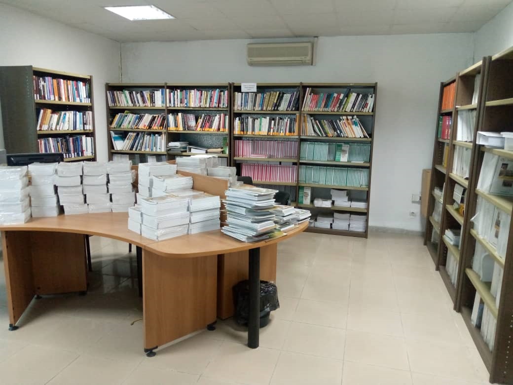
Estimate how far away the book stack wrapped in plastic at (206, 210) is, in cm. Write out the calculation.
Edges: (203, 192), (203, 232)
True size ≈ 28.1 cm
Size in pixels = 232 − 192 = 40 px
Focal length ≈ 370 px
Distance = focal length × true size ÷ size in pixels = 370 × 28.1 ÷ 40 = 259.9 cm
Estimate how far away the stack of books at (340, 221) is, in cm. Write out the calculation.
Edges: (332, 223), (349, 223)
True size ≈ 25.7 cm
Size in pixels = 349 − 332 = 17 px
Distance = focal length × true size ÷ size in pixels = 370 × 25.7 ÷ 17 = 559.4 cm
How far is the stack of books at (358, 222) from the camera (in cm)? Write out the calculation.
Edges: (357, 214), (357, 231)
True size ≈ 24.6 cm
Size in pixels = 231 − 214 = 17 px
Distance = focal length × true size ÷ size in pixels = 370 × 24.6 ÷ 17 = 535.4 cm
